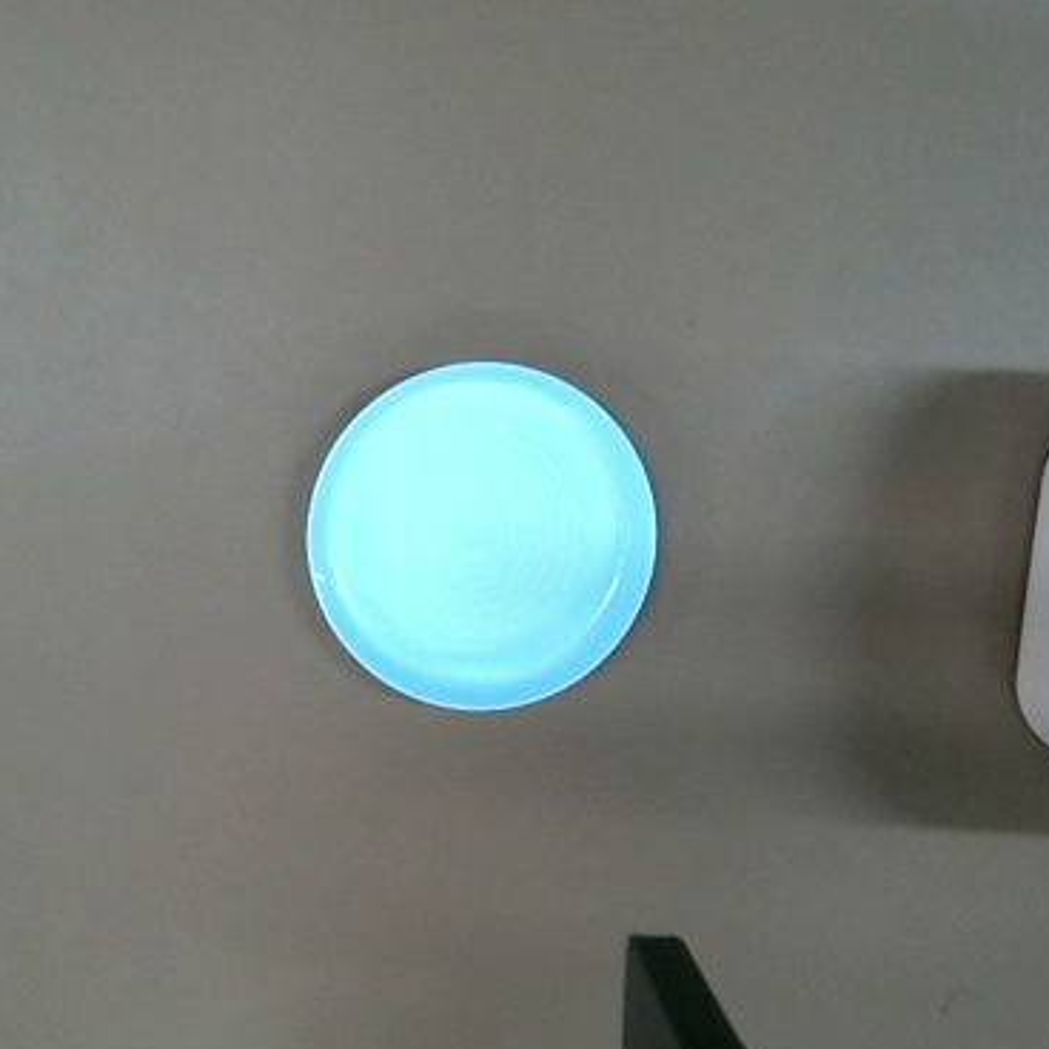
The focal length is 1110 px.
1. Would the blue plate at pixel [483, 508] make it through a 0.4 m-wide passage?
Yep.
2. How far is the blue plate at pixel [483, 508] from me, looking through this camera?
The blue plate at pixel [483, 508] sits about 0.599 m away.
